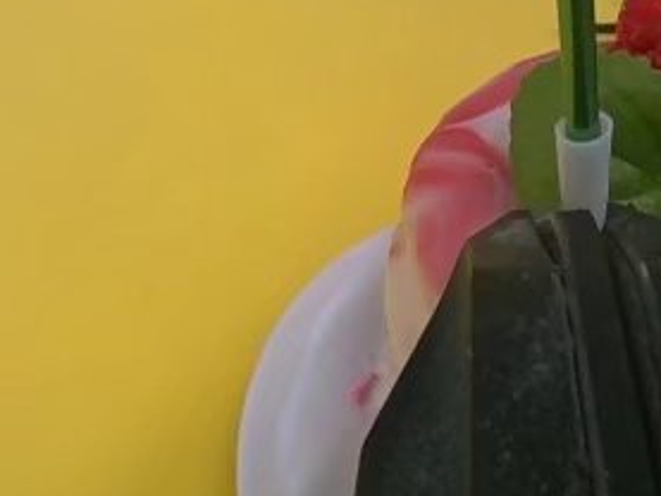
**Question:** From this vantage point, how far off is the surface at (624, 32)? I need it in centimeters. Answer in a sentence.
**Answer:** Along the camera's viewing axis, the surface at (624, 32) is 12.1 cm out.

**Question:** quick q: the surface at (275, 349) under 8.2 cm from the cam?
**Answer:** no

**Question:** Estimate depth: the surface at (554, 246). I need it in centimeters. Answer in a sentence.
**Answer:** From where the picture was taken, the surface at (554, 246) is about 8.3 cm away.

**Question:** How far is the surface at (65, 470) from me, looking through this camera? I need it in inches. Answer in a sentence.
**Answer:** The z-distance from the camera to the surface at (65, 470) is 6.5 in.

